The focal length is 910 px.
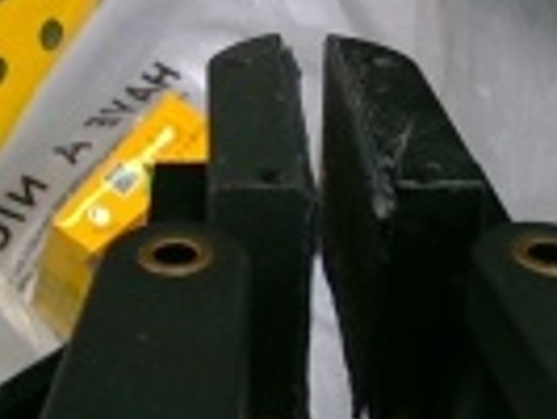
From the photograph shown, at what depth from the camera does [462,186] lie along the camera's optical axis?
81mm

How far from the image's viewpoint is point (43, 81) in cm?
38.8

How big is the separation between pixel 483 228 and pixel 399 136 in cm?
1.2

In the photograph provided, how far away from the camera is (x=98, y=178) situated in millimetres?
287

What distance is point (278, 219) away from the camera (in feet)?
0.27

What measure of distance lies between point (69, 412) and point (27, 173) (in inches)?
13.35

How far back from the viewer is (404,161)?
8.4cm

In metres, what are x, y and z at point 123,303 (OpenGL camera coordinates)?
(-0.012, -0.007, -0.069)

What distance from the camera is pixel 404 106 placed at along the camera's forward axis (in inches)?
3.66

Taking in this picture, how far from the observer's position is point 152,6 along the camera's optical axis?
0.42 meters

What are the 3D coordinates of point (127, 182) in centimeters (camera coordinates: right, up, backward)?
(-4.8, 0.9, -28.9)

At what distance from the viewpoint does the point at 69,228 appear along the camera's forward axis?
27.8 centimetres

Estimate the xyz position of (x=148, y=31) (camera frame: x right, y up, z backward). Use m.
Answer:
(-0.062, 0.085, -0.422)

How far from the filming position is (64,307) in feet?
1.04
